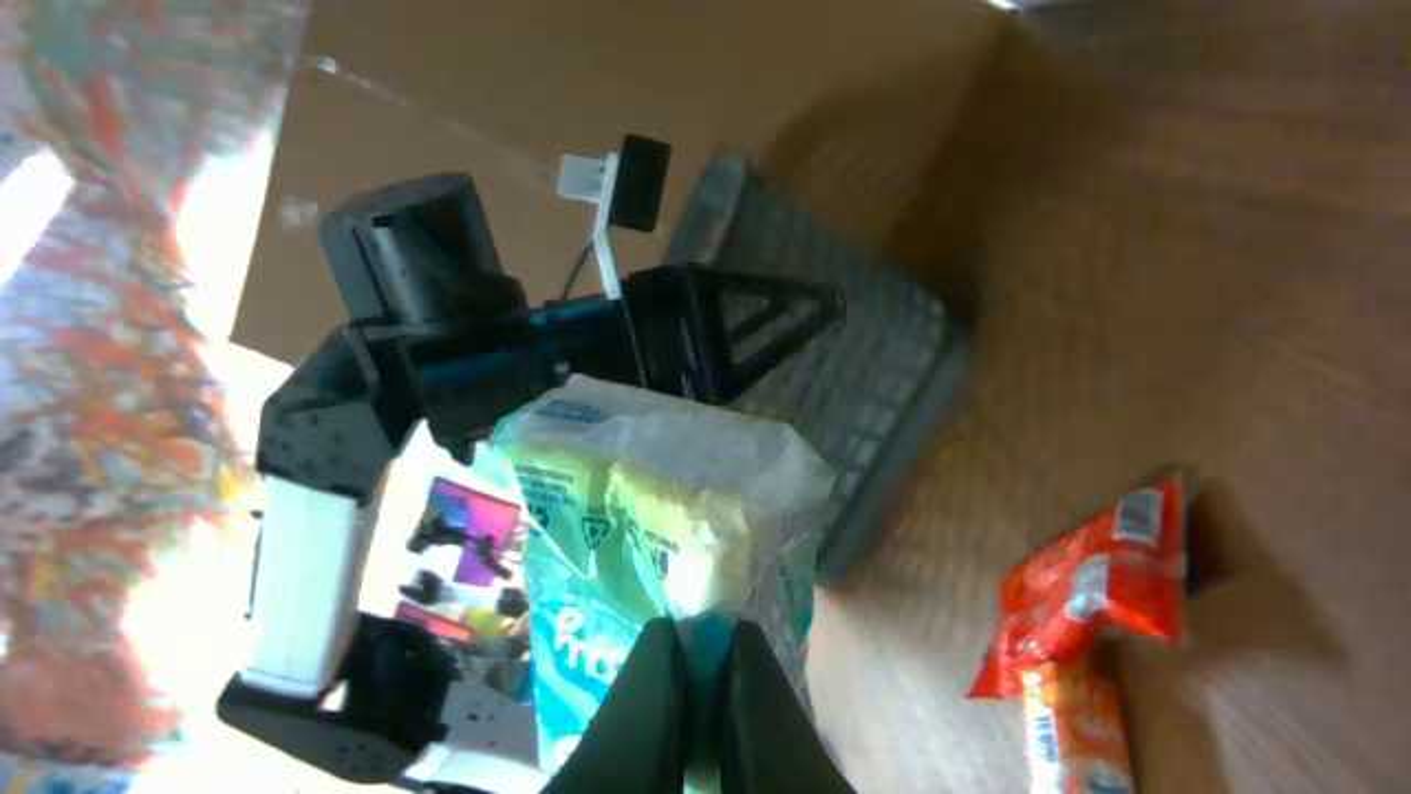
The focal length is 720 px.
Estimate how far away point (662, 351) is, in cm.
34.5
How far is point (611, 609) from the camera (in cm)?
10.6
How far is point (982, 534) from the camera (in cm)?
58.8
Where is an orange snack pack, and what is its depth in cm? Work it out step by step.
Location: (1074, 735)
Edge pixels: (1025, 732), (1122, 726)
Apparent span = √((1122 − 1025)² + (732 − 726)²) = 97 px
Real span ≈ 5.4 cm
Distance from the camera = focal length × real span ÷ apparent span = 720 × 5.4 ÷ 97 = 40.1 cm
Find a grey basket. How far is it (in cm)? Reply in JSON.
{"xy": [865, 387], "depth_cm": 67.9}
